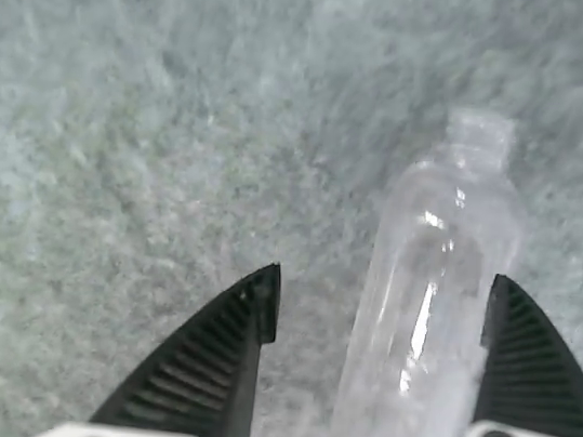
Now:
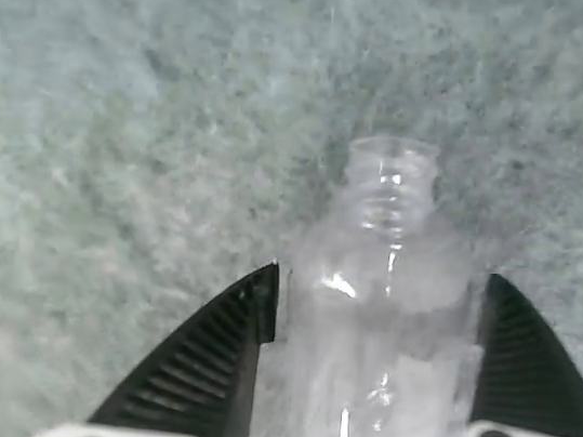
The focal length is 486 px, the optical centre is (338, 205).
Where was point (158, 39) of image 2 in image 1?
[173, 43]
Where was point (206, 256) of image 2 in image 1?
[194, 230]
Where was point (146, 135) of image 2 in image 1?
[155, 122]
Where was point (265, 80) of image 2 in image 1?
[256, 80]
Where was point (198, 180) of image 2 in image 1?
[194, 163]
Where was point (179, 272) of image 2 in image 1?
[169, 244]
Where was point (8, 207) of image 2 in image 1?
[23, 182]
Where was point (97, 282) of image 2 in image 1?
[96, 254]
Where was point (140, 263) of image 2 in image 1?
[136, 235]
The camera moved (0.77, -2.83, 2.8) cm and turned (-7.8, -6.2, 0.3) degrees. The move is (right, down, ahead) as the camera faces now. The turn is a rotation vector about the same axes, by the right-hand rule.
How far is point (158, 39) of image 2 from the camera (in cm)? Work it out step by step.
Same point in image 1: (173, 43)
Lens distortion: small
Corrected for the turn = (173, 43) rotated by (7.8, 6.2, -0.3) degrees = (221, -27)
Parallax in y = -27 - 39 = -66 px
Pixels from centre = -27 - 205 = -232 px
Depth = (focal length * move down - pixels from centre * move ahead) / parallax = (486 * (-2.83) - (-232) * 2.8) / (-66) = (-1375.38 - (-649.6)) / (-66) = -725.78 / (-66) = 11.0 cm
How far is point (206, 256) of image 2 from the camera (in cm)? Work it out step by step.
Same point in image 1: (194, 230)
Lens distortion: small
Corrected for the turn = (194, 230) rotated by (7.8, 6.2, -0.3) degrees = (249, 164)
Parallax in y = 164 - 256 = -92 px
Pixels from centre = 164 - 205 = -41 px
Depth = (focal length * move down - pixels from centre * move ahead) / parallax = (486 * (-2.83) - (-41) * 2.8) / (-92) = (-1375.38 - (-114.8)) / (-92) = -1260.58 / (-92) = 13.7 cm
